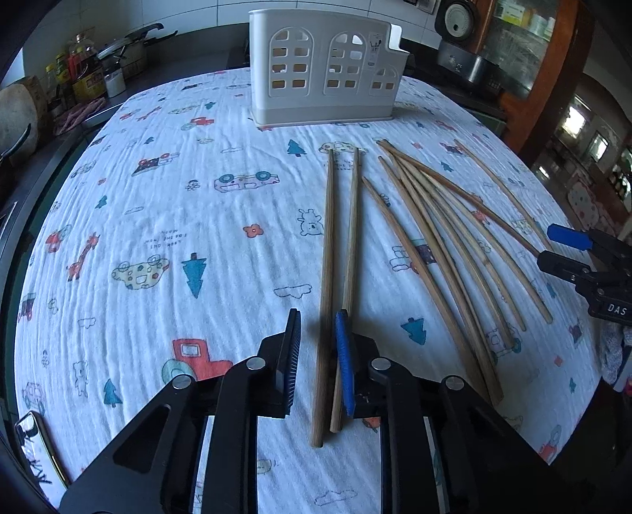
Would you say pixel x=424, y=360 lies more than 23 cm from where the camera is? Answer yes or no.
Answer: No.
between pixel x=137, y=192 and pixel x=518, y=323 which is further from camera
Answer: Pixel x=137, y=192.
Check: pixel x=517, y=189 nearer than 10 cm to camera? Answer yes or no.
Answer: No.
